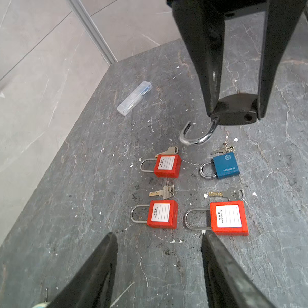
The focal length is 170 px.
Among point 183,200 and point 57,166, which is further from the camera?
point 57,166

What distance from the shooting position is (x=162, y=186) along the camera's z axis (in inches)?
13.17

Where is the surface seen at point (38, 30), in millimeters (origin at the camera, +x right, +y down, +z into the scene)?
(-380, -382, 562)

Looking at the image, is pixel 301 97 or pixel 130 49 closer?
pixel 301 97

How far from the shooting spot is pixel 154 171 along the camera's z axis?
0.334 metres

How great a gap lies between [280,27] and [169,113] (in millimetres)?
350

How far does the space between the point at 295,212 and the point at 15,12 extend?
807mm

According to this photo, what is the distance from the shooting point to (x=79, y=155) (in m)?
0.519

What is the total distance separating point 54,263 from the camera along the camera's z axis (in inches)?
14.00

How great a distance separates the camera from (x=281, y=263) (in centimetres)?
20.3

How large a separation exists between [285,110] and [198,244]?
258mm

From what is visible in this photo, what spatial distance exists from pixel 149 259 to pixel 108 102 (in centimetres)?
49.1

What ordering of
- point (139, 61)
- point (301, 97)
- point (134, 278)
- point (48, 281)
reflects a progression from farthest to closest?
point (139, 61), point (48, 281), point (301, 97), point (134, 278)

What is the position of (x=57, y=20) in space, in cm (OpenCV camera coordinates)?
(-35.1, -45.3, 61.5)

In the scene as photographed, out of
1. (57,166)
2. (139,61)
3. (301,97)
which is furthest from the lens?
(139,61)

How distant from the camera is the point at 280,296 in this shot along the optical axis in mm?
191

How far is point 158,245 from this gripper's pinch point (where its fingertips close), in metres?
0.204

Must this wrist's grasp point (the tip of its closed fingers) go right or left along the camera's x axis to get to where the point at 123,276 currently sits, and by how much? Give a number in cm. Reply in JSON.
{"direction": "left", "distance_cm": 5.0}

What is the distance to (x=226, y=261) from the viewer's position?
7.2cm

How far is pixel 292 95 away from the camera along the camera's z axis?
302 millimetres

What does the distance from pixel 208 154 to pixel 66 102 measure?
56.4 cm

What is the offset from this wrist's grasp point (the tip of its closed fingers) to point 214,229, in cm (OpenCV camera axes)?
(8.0, 4.8, 14.0)

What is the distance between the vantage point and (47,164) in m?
0.582

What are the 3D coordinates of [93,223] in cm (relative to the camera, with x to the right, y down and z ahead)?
(-12.3, 13.2, 36.3)

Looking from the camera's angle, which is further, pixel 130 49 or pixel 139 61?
pixel 130 49

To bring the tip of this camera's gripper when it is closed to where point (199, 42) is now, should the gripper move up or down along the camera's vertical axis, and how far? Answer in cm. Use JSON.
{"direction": "up", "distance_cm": 11.5}

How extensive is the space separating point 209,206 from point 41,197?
457 millimetres
